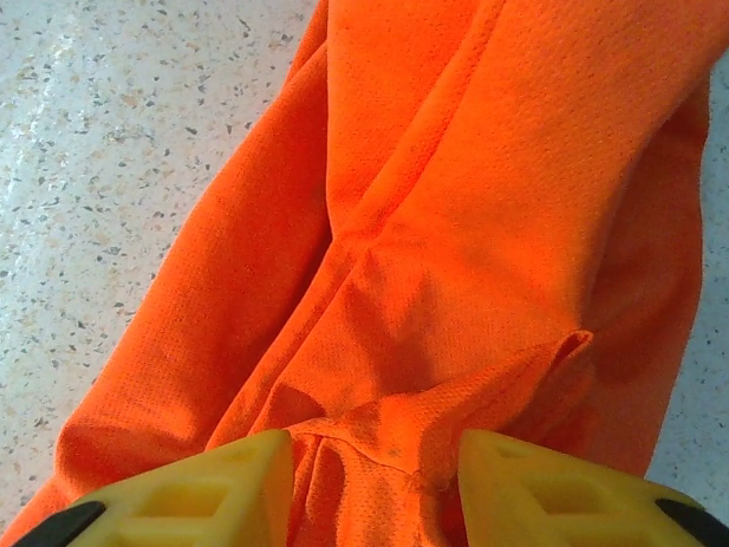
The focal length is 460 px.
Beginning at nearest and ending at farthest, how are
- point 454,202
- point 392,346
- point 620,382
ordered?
point 454,202 < point 392,346 < point 620,382

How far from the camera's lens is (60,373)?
0.570 ft

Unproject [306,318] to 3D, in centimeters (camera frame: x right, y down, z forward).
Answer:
(-2.1, 1.7, 17.1)

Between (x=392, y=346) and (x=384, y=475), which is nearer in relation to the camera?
(x=384, y=475)

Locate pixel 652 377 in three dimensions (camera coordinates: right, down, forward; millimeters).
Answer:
(123, 44, 194)

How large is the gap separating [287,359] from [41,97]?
133mm

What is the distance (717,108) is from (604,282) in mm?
123

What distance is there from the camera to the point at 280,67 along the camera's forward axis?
0.622 feet

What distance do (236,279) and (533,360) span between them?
0.112 meters

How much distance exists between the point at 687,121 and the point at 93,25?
250 mm

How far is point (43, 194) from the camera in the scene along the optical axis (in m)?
0.172

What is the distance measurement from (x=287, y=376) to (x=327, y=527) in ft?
0.168

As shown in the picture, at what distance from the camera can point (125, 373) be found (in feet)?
0.509

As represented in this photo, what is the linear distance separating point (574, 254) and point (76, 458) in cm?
17.5

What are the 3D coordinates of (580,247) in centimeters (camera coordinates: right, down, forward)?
(6.8, -0.8, 14.4)

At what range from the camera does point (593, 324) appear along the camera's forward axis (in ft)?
0.638

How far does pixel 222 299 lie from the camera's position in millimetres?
165

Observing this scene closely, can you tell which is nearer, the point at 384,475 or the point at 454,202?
the point at 384,475

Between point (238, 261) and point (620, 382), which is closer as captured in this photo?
point (238, 261)

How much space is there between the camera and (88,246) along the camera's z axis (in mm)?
175

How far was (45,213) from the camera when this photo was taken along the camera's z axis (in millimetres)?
172

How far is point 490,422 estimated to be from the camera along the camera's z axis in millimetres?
155

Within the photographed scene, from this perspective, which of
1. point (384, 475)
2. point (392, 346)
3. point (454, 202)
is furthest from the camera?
point (392, 346)
